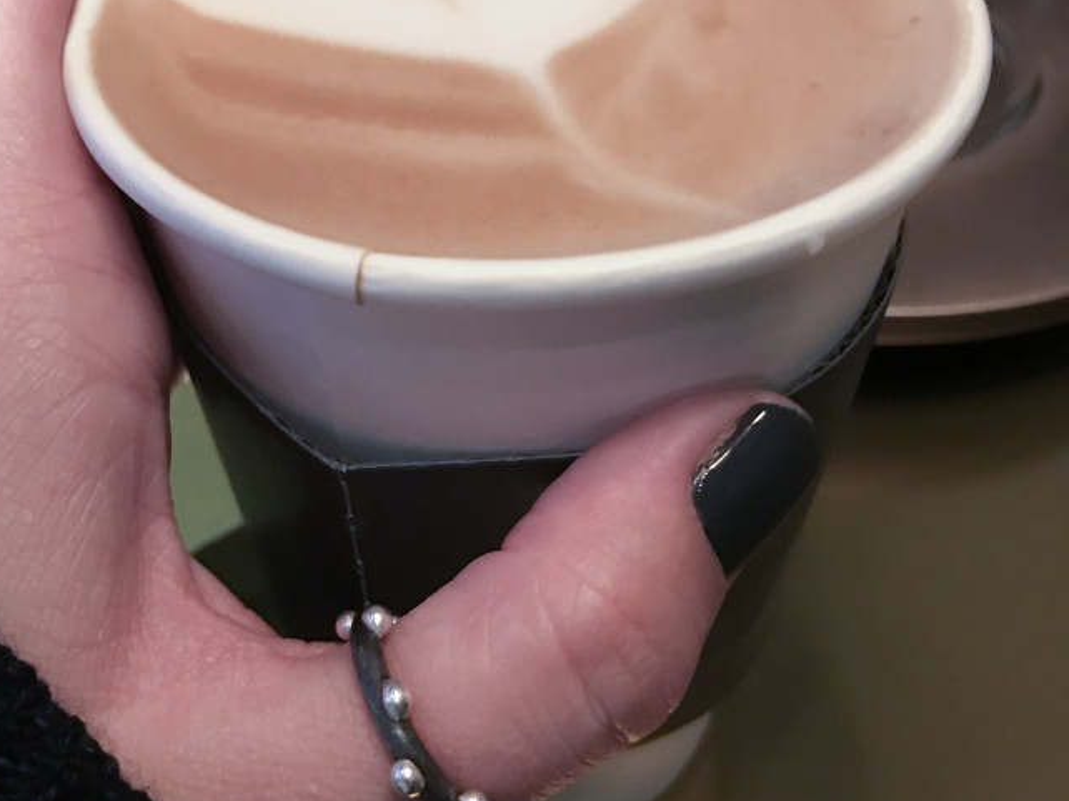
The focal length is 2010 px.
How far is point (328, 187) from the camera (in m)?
0.206
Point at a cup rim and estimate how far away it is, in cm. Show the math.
Position in the image: (548, 272)
Edges: (119, 184), (978, 100)
Size in the image = √((978 - 119)² + (184 - 100)²) = 863 px
True size ≈ 8.0 cm
Depth = focal length · true size / size in the image = 2010 · 8.0 / 863 = 18.6 cm
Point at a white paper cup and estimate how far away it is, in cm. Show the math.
Position in the image: (536, 315)
Edges: (220, 358), (963, 137)
Size in the image = √((963 - 220)² + (358 - 137)²) = 775 px
True size ≈ 7.5 cm
Depth = focal length · true size / size in the image = 2010 · 7.5 / 775 = 19.5 cm
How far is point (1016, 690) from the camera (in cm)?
27.2
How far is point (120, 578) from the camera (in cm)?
20.8
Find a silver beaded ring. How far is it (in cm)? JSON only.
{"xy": [415, 753], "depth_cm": 19.5}
